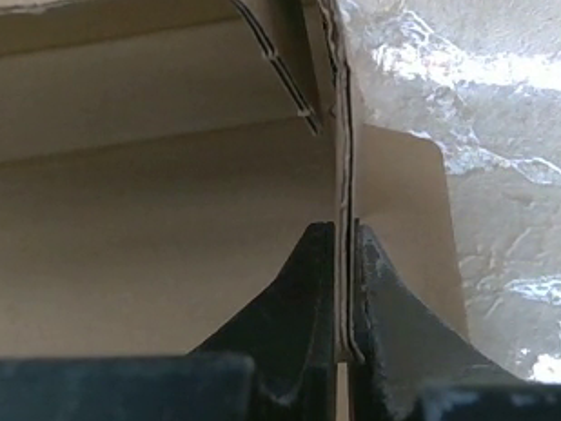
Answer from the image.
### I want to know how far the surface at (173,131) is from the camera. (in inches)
7.7 in

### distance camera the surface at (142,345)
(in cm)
20.2 cm

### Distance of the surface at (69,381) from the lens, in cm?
3.5 cm

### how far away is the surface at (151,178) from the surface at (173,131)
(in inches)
0.6 in

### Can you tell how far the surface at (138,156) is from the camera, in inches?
7.8 in

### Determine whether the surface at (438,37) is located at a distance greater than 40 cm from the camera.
Nope

